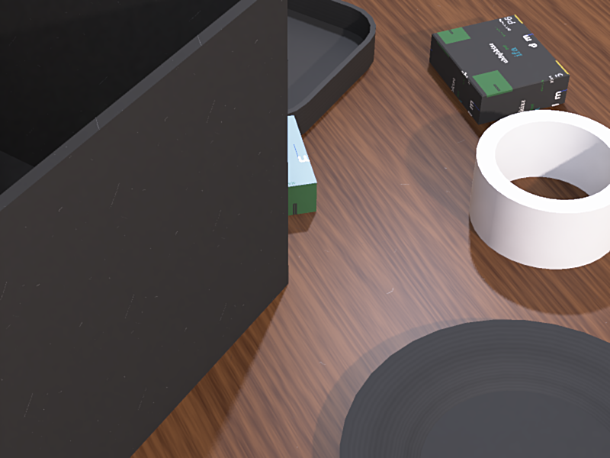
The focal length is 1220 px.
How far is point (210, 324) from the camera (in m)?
0.683
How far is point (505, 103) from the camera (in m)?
0.863
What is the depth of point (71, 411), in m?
0.588
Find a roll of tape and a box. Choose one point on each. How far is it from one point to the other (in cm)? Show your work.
Roll of tape: at (534, 217), depth: about 74.0 cm
Box: at (498, 69), depth: about 87.2 cm
Gap across the image: about 10.7 cm
Depth gap = 87.2 - 74.0 = 13.2 cm
Total distance = sqrt(gap across the image^2 + depth gap^2) = sqrt(10.7^2 + 13.2^2) = 17.0 cm
